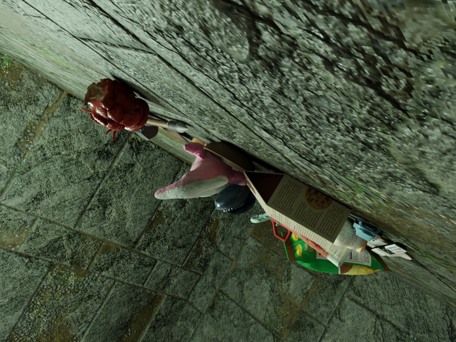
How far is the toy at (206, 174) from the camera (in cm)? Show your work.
Edges: (154, 195), (246, 181)
Actual size across the view ≈ 20.3 cm
Size in the image = √((246 − 154)² + (195 − 181)²) = 93 px
Focal length ≈ 440 px
Distance from the camera = focal length × actual size / size in the image = 440 × 20.3 / 93 = 96.0 cm
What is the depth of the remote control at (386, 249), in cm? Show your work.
Edges: (371, 248), (406, 252)
Actual size across the view ≈ 7.5 cm
Size in the image = √((406 − 371)² + (252 − 248)²) = 35 px
Distance from the camera = focal length × actual size / size in the image = 440 × 7.5 / 35 = 94.3 cm
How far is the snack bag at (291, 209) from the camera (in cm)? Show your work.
Edges: (244, 173), (341, 230)
Actual size across the view ≈ 21.5 cm
Size in the image = √((341 − 244)² + (230 − 173)²) = 113 px
Distance from the camera = focal length × actual size / size in the image = 440 × 21.5 / 113 = 83.7 cm
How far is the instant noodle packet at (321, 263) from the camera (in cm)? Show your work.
Edges: (285, 248), (389, 269)
Actual size across the view ≈ 27.8 cm
Size in the image = √((389 − 285)² + (269 − 248)²) = 106 px
Distance from the camera = focal length × actual size / size in the image = 440 × 27.8 / 106 = 115.4 cm
